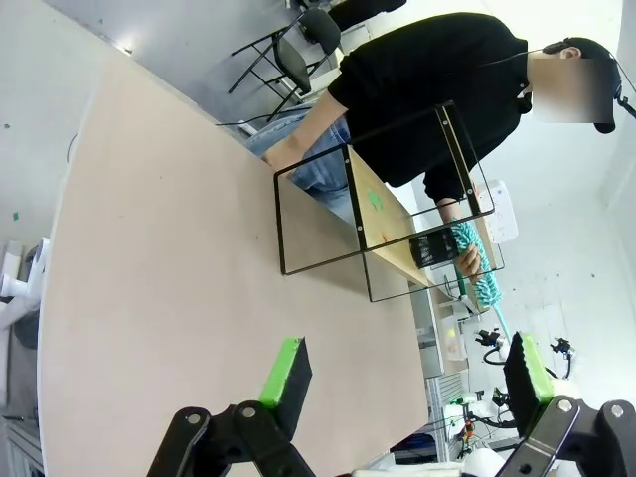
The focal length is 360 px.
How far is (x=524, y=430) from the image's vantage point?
9.0 cm

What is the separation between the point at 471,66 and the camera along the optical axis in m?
0.797

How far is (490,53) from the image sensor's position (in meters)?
0.773

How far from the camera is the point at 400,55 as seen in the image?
0.812 m

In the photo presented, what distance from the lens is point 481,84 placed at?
819 millimetres

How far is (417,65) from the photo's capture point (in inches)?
32.17

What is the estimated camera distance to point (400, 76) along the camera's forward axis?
0.839 m

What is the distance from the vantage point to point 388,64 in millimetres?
825

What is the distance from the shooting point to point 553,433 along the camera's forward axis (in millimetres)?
69
